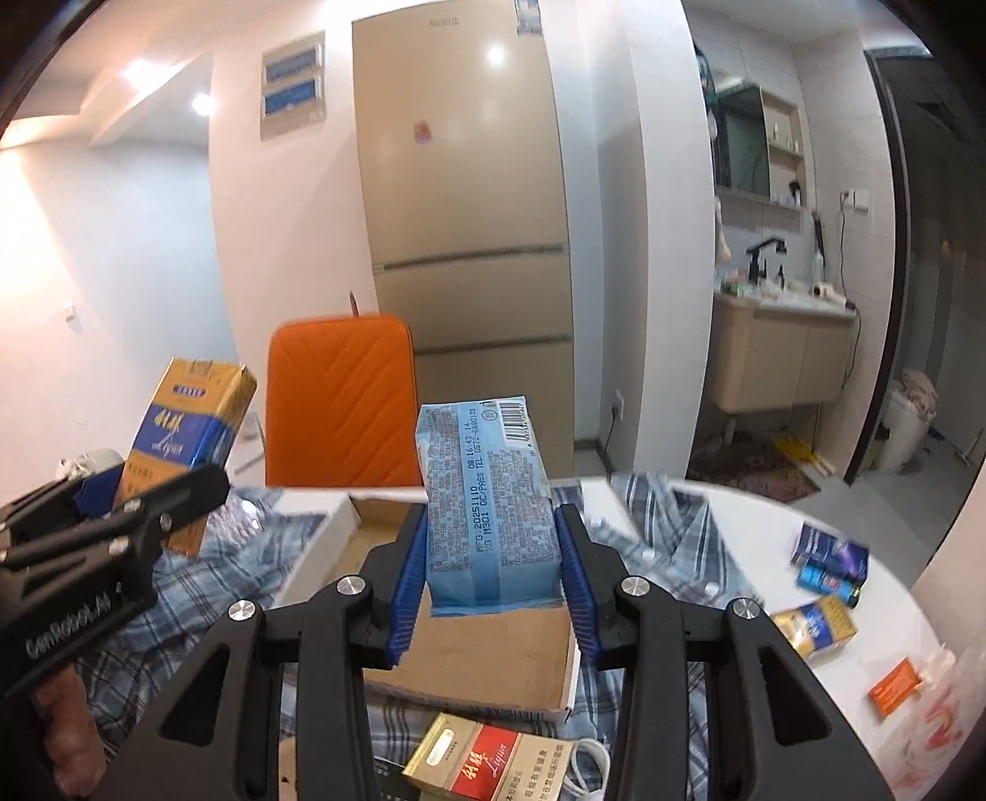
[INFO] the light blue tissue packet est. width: 39 mm
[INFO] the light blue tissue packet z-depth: 104 mm
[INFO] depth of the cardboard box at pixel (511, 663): 244 mm
